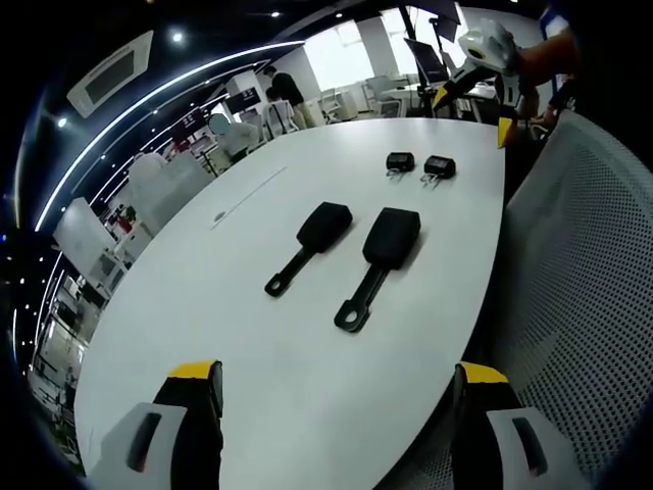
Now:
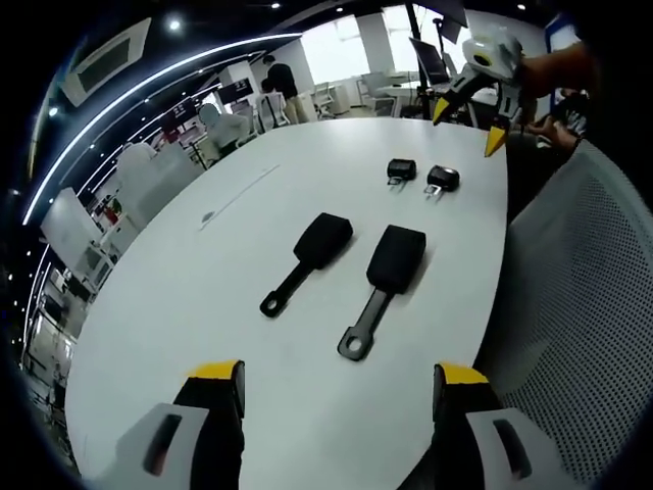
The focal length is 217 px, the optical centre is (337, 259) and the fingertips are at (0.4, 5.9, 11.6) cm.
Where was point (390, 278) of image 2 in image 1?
[386, 255]
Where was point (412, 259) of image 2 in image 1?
[407, 237]
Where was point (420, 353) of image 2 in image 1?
[417, 325]
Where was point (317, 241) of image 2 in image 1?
[319, 227]
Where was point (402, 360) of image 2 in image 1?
[398, 331]
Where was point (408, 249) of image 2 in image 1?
[402, 228]
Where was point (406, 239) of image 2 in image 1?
[400, 219]
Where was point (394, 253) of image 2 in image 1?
[389, 232]
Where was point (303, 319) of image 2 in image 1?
[304, 296]
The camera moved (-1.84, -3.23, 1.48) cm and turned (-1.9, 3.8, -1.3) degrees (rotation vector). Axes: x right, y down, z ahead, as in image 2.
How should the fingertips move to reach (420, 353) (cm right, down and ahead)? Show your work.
Same point in image 1: (417, 325)
Lens distortion: too large to triangulate
Depth by eye: about 18.1 cm
Right of the camera: about 7.9 cm
Down from the camera: about 8.9 cm
From the fingertips = (right, down, depth) - fingertips = (7.9, 8.9, 18.1) - (0.4, 5.9, 11.6) = (7.5, 3.0, 6.5) cm
Would the fingertips close on that exact spot? no
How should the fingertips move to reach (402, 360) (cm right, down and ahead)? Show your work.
Same point in image 1: (398, 331)
Lens distortion: too large to triangulate
Depth by eye: about 18.2 cm
Right of the camera: about 6.1 cm
Down from the camera: about 9.5 cm
From the fingertips = (right, down, depth) - fingertips = (6.1, 9.5, 18.2) - (0.4, 5.9, 11.6) = (5.7, 3.6, 6.6) cm
Would the fingertips close on that exact spot? no
